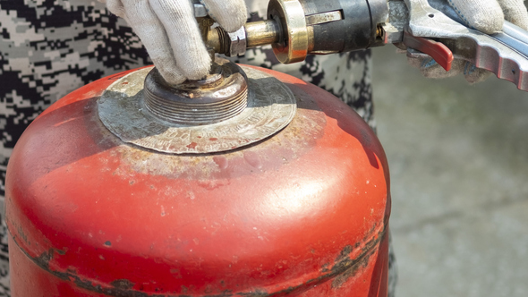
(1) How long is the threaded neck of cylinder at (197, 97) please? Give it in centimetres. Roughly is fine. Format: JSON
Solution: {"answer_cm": 8}
